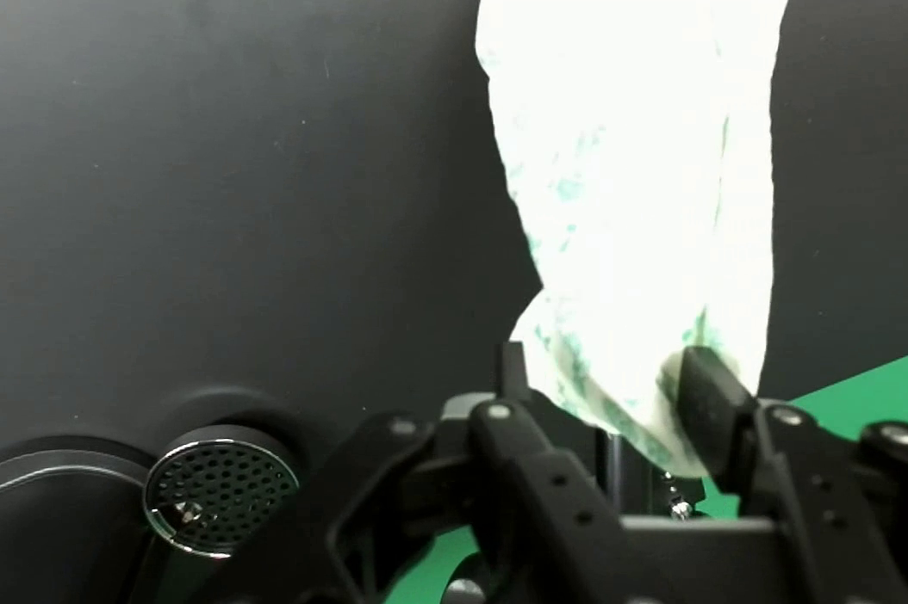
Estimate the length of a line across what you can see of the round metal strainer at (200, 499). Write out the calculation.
Real size ≈ 9.2 cm
Endpoints: (162, 537), (266, 435)
Size in pixels = √((266 - 162)² + (537 - 435)²) = 146 px
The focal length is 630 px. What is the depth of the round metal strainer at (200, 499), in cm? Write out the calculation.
Distance = focal length · real size / size in pixels = 630 · 9.2 / 146 = 39.7 cm
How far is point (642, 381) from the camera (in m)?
0.161
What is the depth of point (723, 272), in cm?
15.3
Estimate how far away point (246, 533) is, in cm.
40.0
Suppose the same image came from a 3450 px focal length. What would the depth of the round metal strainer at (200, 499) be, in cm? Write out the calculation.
Distance = focal length · real size / size in pixels = 3450 · 9.2 / 146 = 217.4 cm
